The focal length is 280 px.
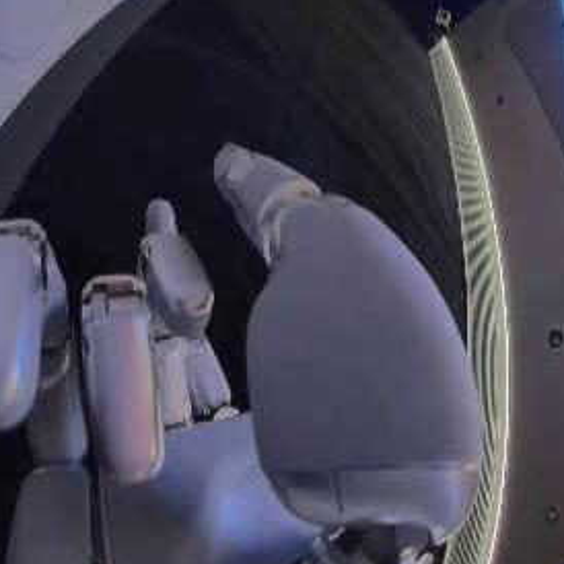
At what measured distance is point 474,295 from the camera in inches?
65.68

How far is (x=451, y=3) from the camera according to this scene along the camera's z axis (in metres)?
1.764

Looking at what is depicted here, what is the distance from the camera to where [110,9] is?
16.4cm

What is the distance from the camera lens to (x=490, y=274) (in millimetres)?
1600

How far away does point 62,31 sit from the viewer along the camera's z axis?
12.1cm

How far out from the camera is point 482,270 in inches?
65.07

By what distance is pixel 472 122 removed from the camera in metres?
1.835

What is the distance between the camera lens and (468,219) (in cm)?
180.4

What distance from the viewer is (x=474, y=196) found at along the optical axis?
5.839 feet
